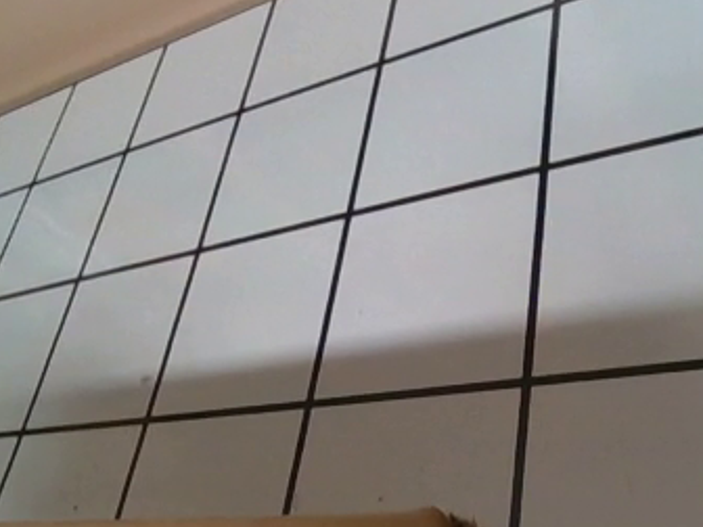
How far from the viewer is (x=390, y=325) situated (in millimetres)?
350

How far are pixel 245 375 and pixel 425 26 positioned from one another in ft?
0.686

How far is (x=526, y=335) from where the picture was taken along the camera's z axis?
0.308 metres

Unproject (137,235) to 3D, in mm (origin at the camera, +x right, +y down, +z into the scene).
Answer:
(-126, -16, 500)

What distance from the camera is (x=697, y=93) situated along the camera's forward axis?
32.5cm

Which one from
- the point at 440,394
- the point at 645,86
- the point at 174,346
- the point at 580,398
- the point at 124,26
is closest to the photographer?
the point at 580,398

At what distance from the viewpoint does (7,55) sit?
28.19 inches

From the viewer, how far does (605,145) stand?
0.337m

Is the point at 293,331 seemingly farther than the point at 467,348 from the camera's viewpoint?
Yes

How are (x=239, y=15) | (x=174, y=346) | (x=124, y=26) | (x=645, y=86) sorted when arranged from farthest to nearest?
1. (x=124, y=26)
2. (x=239, y=15)
3. (x=174, y=346)
4. (x=645, y=86)

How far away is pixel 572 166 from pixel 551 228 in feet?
0.101

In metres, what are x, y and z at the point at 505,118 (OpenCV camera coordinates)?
(0.070, -0.065, 0.380)

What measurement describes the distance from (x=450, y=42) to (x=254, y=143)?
12.6 centimetres

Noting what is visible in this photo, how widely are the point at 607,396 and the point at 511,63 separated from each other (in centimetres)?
18.4

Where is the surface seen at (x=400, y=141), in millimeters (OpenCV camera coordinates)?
(24, -59, 411)

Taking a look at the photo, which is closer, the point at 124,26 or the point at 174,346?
the point at 174,346

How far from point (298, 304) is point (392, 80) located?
0.134 m

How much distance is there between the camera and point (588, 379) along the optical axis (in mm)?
283

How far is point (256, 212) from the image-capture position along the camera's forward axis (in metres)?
0.447

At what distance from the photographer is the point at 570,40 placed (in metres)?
0.383

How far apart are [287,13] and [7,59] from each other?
0.303 meters

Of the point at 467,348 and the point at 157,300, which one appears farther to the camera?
the point at 157,300

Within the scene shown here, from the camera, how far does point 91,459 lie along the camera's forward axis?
0.412m
